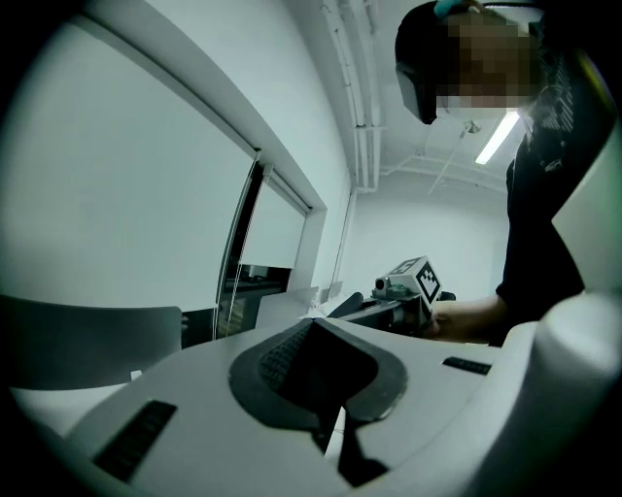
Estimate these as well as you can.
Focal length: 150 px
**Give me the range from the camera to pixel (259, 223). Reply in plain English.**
Roughly 0.82 m from the viewpoint.

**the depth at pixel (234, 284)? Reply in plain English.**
Maybe 0.72 m.

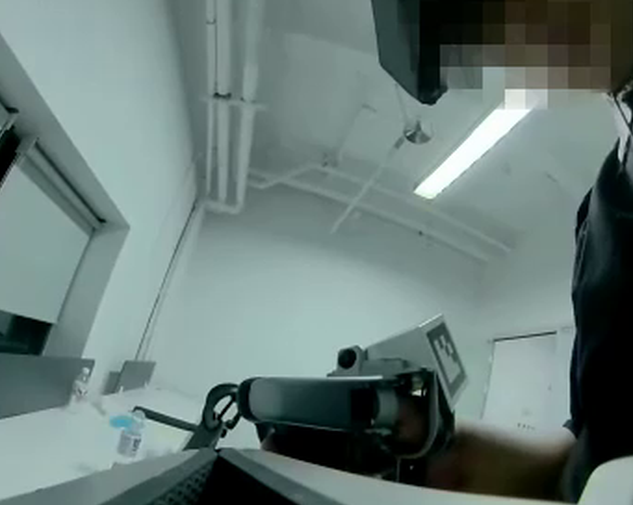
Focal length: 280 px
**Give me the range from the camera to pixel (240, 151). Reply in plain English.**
Roughly 1.90 m from the viewpoint.

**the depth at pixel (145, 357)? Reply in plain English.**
Maybe 1.74 m.

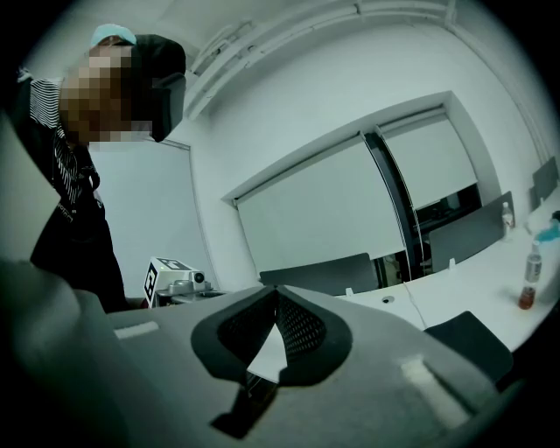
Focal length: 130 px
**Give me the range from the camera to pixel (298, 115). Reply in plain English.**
Roughly 0.71 m from the viewpoint.

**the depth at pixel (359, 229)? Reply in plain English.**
Maybe 0.72 m.

